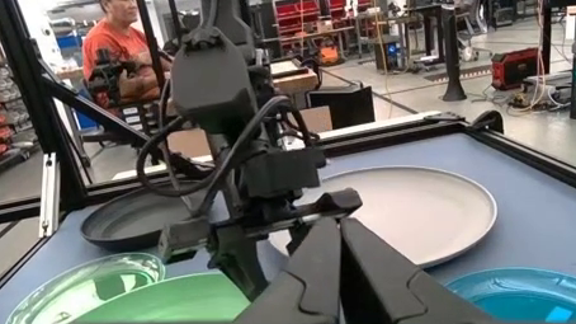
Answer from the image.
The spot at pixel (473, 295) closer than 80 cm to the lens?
Yes
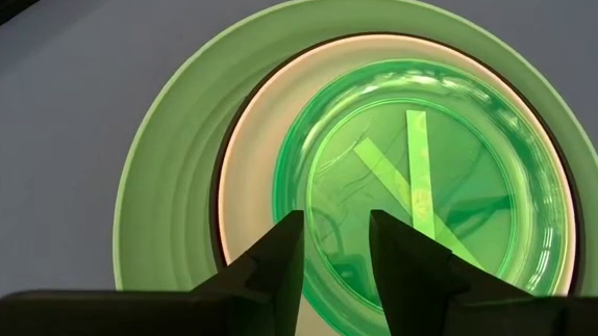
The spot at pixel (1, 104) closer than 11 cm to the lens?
No
